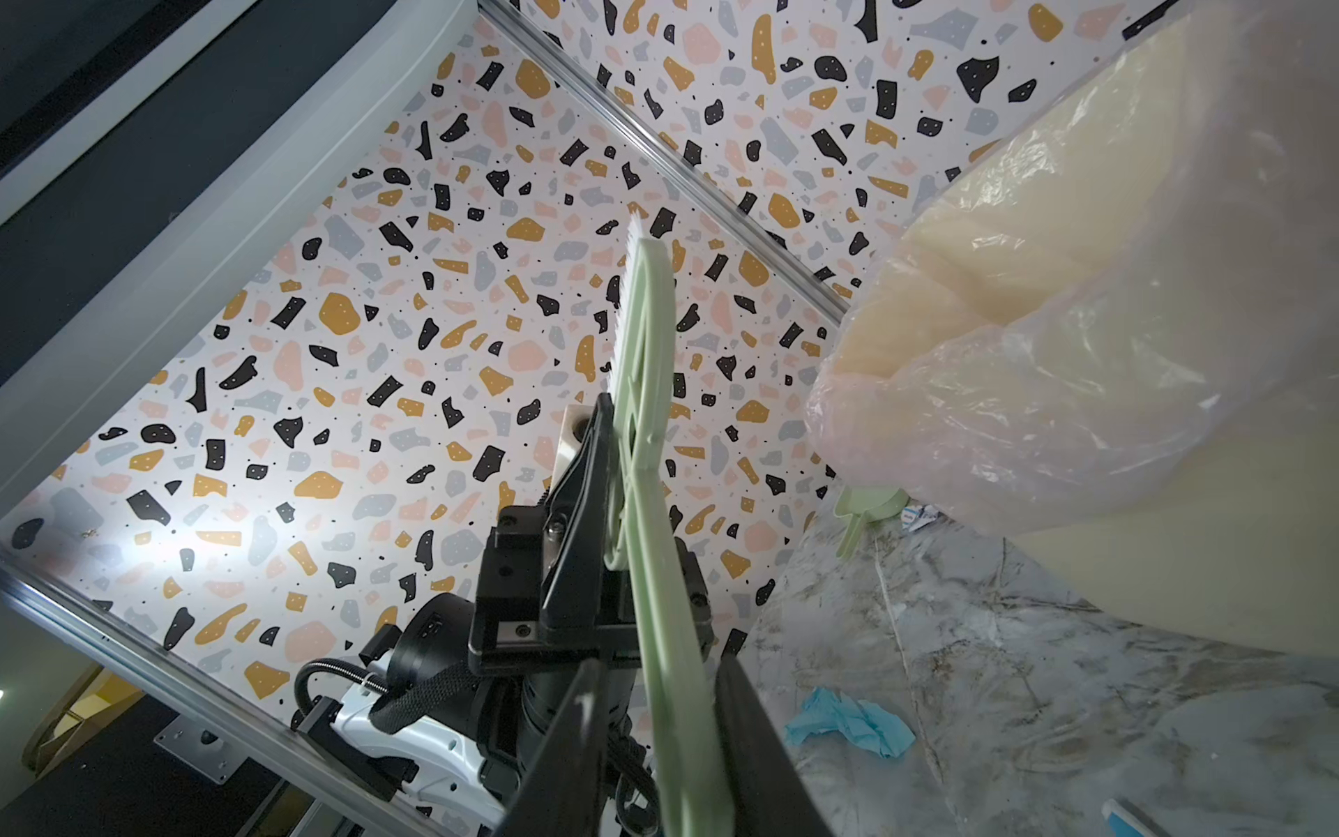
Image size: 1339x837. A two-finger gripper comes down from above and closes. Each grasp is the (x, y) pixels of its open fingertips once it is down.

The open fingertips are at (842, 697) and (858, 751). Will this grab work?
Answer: No

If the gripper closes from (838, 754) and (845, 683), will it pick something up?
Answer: Yes

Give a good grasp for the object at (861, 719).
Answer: [[840, 748], [852, 693]]

